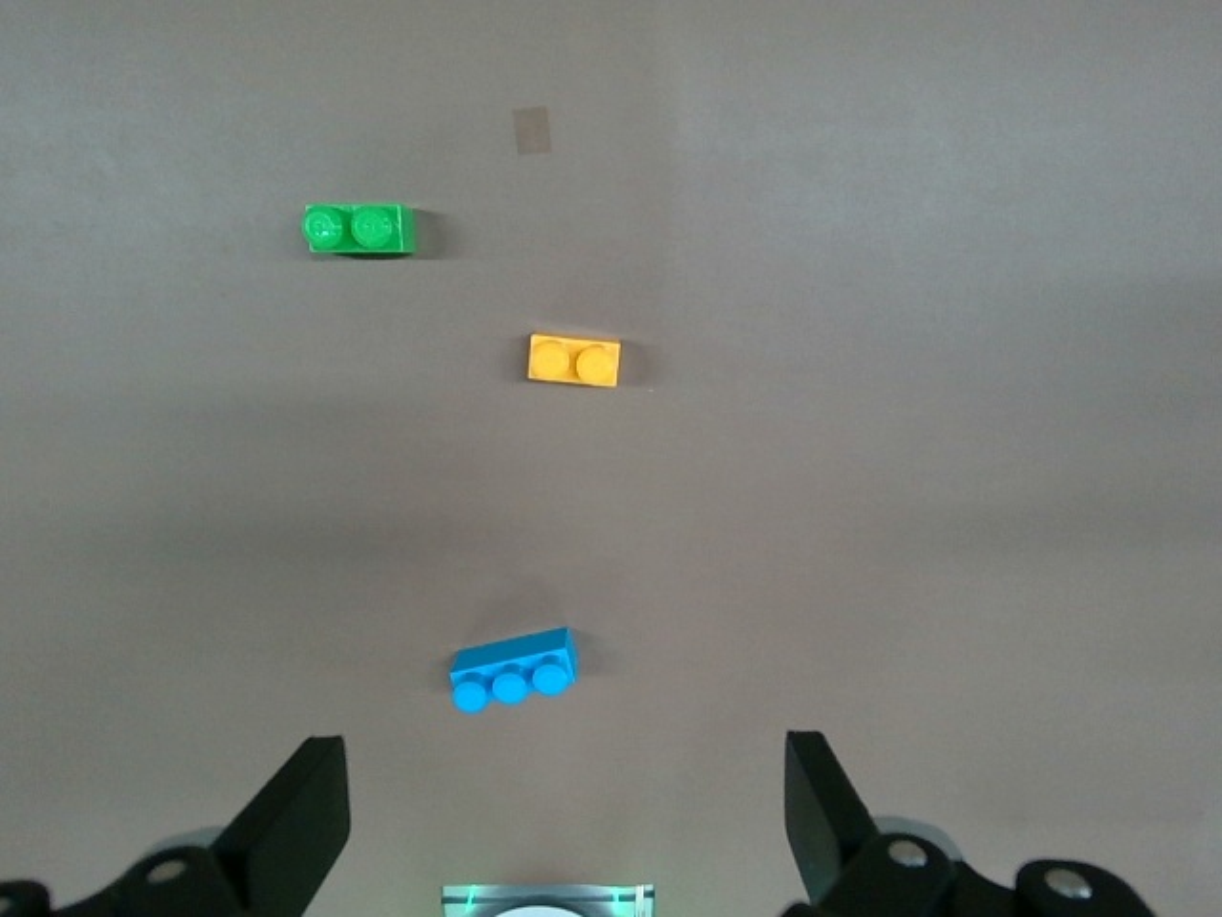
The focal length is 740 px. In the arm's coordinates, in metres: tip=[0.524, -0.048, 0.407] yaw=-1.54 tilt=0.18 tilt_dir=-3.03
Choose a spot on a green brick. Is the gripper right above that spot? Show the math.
Green brick: pixel (333, 228)
Spot straight below the gripper: (594, 403)
Error right in the picture ≈ -0.165 m
Error up in the picture ≈ 0.129 m
Picture right, in the arm's axes = (cos(yaw), sin(yaw)) = (cos(-1.54), sin(-1.54)) = (0.031, -1.000)
Picture up, in the arm's axes = (-sin(yaw), cos(yaw)) = (1.000, 0.031)
Move = error right · picture right + error up · picture up = -0.165 · (0.031, -1.000) + 0.129 · (1.000, 0.031) = (0.124, 0.169) m
Target = tip + move = (0.524, -0.048) + (0.124, 0.169) = (0.648, 0.121) m
Length of the move = √(0.124² + 0.169²) = 0.210 m
Lined up (within 0.02 m)? 0.210 ≥ 0.02, so no
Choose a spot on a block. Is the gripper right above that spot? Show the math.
Block: pixel (506, 669)
Spot straight below the gripper: (594, 403)
Error right in the picture ≈ -0.073 m
Error up in the picture ≈ -0.199 m
Picture right, in the arm's axes = (cos(yaw), sin(yaw)) = (cos(-1.54), sin(-1.54)) = (0.031, -1.000)
Picture up, in the arm's axes = (-sin(yaw), cos(yaw)) = (1.000, 0.031)
Move = error right · picture right + error up · picture up = -0.073 · (0.031, -1.000) + (-0.199) · (1.000, 0.031) = (-0.201, 0.067) m
Target = tip + move = (0.524, -0.048) + (-0.201, 0.067) = (0.323, 0.019) m
Length of the move = √((-0.201)² + 0.067²) = 0.212 m
Lined up (within 0.02 m)? 0.212 ≥ 0.02, so no
